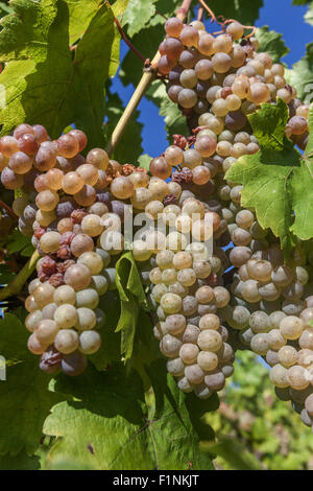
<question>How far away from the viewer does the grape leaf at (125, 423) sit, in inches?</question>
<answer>approx. 20.9 inches</answer>
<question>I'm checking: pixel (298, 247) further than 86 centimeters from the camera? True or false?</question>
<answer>false</answer>
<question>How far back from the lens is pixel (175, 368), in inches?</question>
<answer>approx. 20.5 inches</answer>
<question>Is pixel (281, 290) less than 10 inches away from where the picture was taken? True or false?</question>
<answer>false</answer>
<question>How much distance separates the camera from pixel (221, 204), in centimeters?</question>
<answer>approx. 57.5 centimeters</answer>
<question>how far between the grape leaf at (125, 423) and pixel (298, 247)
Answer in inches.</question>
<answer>approx. 7.0 inches</answer>
